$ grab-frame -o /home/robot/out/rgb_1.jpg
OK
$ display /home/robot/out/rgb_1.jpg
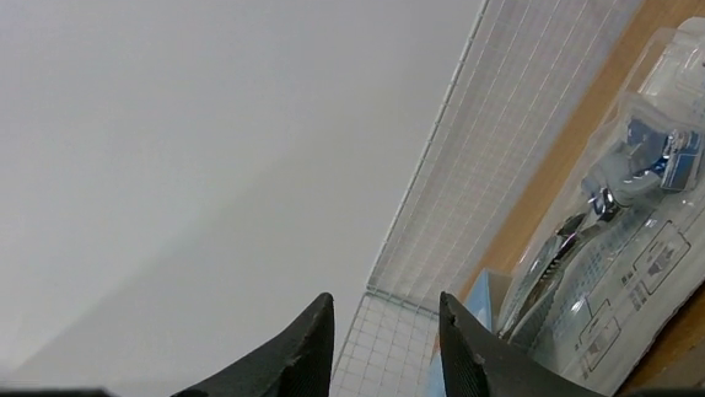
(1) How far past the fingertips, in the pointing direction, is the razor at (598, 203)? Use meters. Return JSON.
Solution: {"result_m": 0.019}
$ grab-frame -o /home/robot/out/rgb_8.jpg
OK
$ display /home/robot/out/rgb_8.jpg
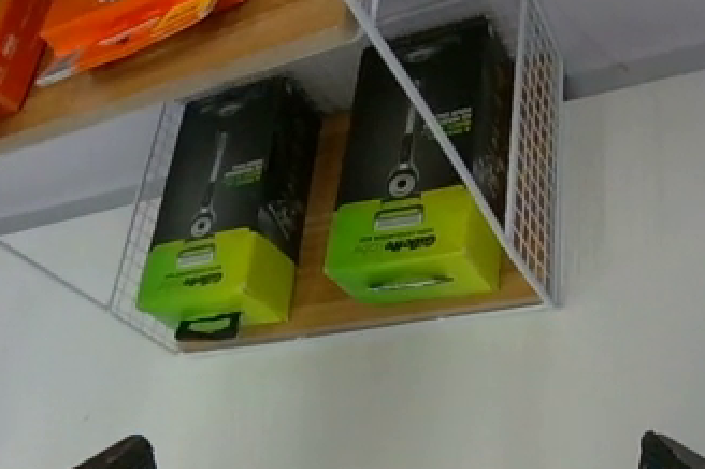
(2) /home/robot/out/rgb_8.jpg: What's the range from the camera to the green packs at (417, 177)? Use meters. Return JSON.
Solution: {"result_m": 0.524}
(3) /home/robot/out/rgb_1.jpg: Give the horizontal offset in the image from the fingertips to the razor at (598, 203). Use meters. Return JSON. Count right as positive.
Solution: {"right_m": 0.064}
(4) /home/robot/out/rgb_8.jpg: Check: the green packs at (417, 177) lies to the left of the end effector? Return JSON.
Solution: {"result": false}
